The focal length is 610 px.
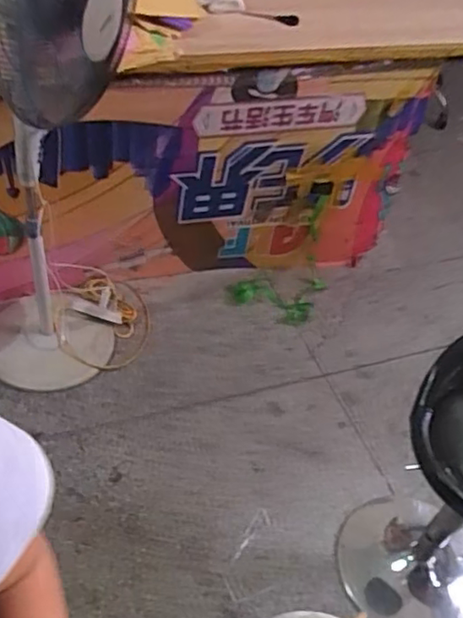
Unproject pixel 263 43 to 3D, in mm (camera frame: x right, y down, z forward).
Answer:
(77, -651, 1596)

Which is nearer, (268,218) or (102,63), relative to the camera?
(102,63)

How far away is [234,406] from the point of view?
5.790 ft

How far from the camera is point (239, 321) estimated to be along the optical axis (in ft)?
6.544

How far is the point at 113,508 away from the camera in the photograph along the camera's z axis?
1496 mm

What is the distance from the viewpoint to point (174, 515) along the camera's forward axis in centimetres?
150.5

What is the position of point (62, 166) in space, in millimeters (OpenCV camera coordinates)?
(-449, -370, 1651)

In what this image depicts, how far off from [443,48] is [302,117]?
1.314ft

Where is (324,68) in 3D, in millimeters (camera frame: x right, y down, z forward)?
(238, -612, 1651)

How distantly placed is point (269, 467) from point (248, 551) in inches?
10.02

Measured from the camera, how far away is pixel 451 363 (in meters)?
1.144

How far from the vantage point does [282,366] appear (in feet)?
6.181

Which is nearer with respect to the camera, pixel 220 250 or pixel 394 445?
pixel 394 445

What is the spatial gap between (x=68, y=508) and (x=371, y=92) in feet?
4.506

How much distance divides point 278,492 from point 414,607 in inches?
17.03

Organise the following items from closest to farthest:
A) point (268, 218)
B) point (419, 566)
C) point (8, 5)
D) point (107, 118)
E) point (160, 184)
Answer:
point (8, 5) < point (419, 566) < point (107, 118) < point (160, 184) < point (268, 218)

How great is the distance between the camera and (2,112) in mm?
1437

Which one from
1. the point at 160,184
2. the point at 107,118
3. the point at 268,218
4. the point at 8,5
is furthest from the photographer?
the point at 268,218

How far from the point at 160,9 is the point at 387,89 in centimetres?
65.7

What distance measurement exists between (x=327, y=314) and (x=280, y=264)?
0.267 metres

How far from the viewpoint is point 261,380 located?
6.039 feet

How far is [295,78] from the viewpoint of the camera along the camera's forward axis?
5.417ft

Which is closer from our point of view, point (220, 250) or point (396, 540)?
point (396, 540)
